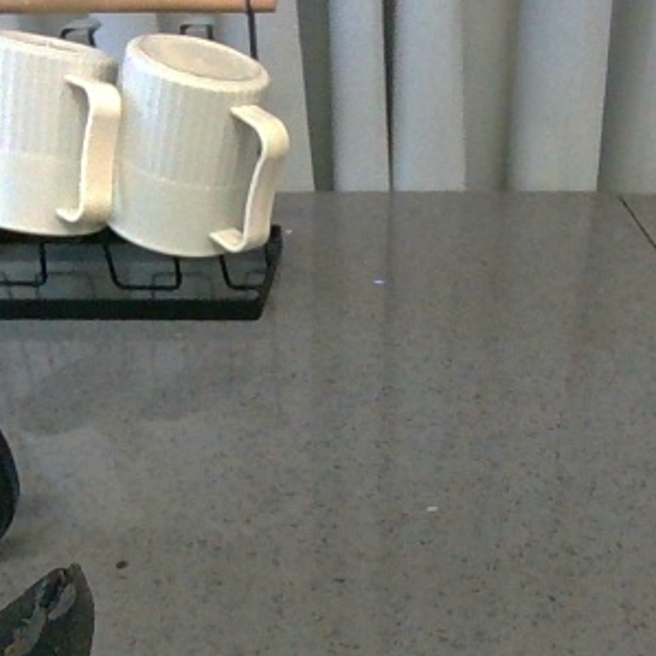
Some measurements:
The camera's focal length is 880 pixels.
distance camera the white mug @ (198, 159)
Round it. Its depth is about 44 centimetres.
